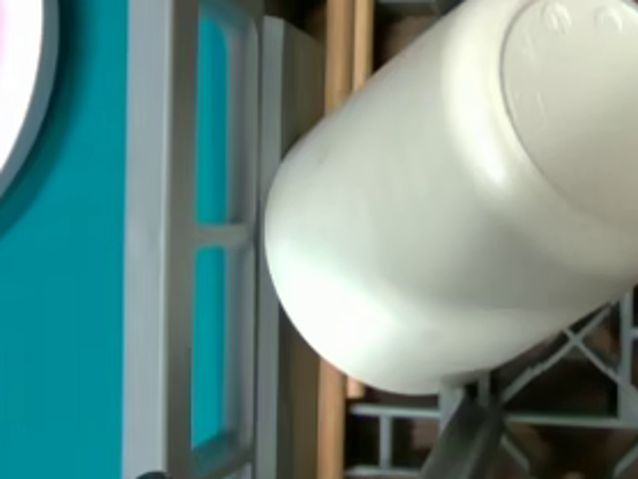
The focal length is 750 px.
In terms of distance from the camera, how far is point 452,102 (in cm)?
11.5

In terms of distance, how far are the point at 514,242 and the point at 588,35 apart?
38 millimetres

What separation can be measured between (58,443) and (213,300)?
0.08m

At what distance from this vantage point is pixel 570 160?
113mm

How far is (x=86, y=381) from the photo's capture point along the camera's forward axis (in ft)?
0.90

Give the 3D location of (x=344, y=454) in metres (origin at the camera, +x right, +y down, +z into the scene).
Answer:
(0.008, 0.063, 0.220)

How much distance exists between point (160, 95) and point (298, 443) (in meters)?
0.10

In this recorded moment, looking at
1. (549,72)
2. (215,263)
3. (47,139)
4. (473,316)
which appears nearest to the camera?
(549,72)

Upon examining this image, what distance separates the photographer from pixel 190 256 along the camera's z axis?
0.16 metres

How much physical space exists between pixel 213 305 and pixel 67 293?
0.05 m

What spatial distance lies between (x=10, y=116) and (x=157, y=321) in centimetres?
14.8

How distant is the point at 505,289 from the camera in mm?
125

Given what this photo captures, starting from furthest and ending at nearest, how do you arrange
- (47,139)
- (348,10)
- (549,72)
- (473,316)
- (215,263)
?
1. (47,139)
2. (215,263)
3. (348,10)
4. (473,316)
5. (549,72)

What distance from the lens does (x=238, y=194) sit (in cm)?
18.6

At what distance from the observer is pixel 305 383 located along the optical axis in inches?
8.17

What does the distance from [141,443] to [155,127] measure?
6.1 cm

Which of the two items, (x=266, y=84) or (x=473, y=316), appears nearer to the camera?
(x=473, y=316)

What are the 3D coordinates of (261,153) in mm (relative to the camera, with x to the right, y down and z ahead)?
(-13, -21, 187)

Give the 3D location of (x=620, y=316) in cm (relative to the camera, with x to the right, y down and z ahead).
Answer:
(8.5, 2.2, 20.0)

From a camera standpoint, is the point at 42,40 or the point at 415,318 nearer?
the point at 415,318

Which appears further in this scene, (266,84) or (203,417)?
(203,417)

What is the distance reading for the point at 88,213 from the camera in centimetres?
27.2

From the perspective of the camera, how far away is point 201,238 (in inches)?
6.36
